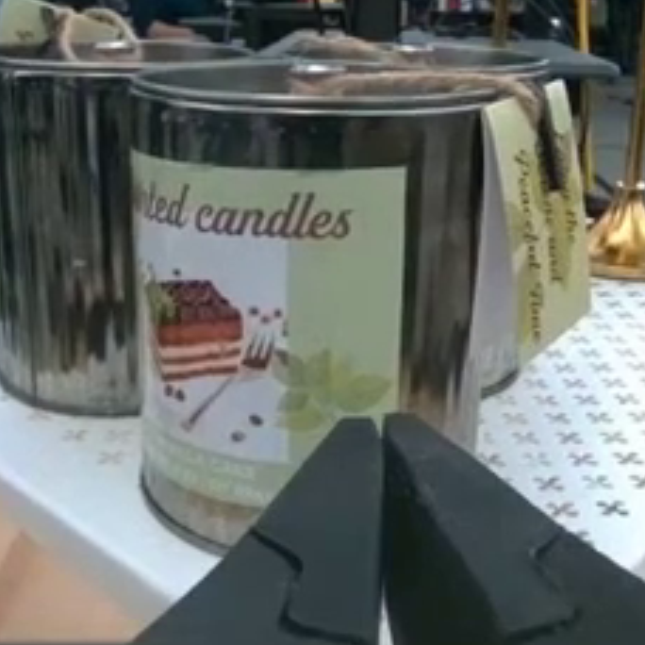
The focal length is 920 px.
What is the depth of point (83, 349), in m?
0.23
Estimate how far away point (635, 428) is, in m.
0.24
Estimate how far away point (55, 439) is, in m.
0.23
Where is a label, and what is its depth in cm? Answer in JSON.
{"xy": [275, 247], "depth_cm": 15.6}
